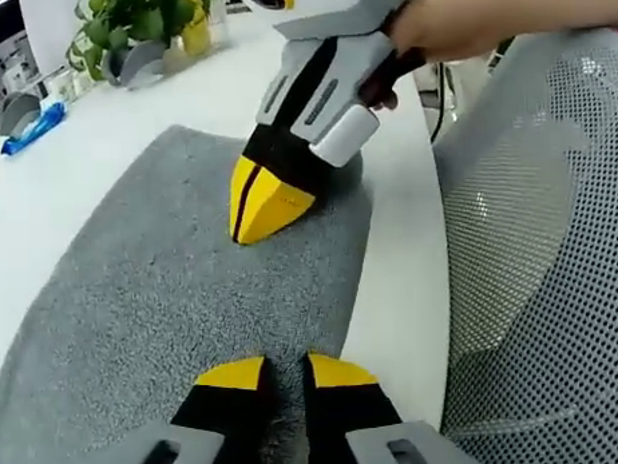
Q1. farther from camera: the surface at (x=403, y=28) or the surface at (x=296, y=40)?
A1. The surface at (x=296, y=40)

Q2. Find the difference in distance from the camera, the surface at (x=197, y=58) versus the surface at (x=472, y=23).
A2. Roughly 397 millimeters

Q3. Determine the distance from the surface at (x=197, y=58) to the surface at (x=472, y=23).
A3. Roughly 582 millimeters

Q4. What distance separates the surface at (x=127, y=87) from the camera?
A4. Roughly 411 millimeters

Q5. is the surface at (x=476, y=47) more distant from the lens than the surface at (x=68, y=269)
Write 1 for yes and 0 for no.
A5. 0

